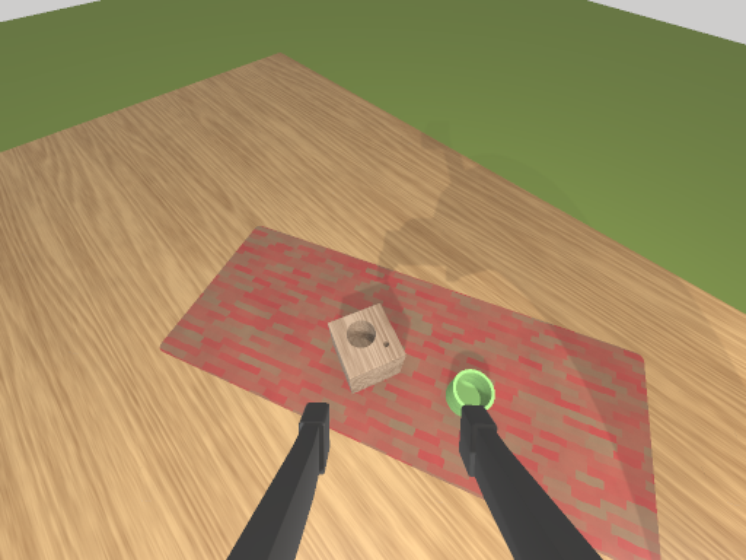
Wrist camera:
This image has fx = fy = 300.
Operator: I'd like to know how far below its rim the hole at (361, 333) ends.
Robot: Around 5.9 centimetres.
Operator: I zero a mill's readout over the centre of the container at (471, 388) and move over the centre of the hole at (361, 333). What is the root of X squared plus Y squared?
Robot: Around 14.3 centimetres.
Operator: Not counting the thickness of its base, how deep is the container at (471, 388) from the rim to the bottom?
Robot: Around 4.0 centimetres.
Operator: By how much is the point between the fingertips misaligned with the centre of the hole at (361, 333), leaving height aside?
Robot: Around 11.8 centimetres.
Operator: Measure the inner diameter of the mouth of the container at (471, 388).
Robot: Around 4.1 centimetres.
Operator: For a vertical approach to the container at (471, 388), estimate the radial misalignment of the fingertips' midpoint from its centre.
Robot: Around 12.7 centimetres.
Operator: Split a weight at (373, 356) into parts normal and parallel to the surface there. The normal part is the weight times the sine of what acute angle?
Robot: Around 90 deg.
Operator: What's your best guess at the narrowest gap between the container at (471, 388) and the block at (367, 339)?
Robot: Around 6.3 centimetres.
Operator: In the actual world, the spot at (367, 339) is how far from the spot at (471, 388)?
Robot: Around 14.9 centimetres.
